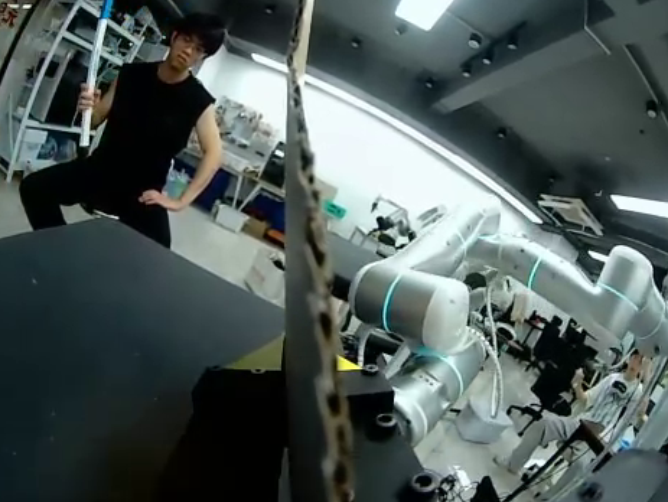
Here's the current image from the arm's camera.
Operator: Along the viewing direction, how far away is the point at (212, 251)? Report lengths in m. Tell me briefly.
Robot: The point at (212, 251) has a depth from the camera of 2.96 m.
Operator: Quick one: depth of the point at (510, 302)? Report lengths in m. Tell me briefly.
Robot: In this image, the depth of the point at (510, 302) is roughly 4.16 m.
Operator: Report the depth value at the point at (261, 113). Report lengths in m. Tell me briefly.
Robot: Measured from the camera, the point at (261, 113) is 4.61 m away.
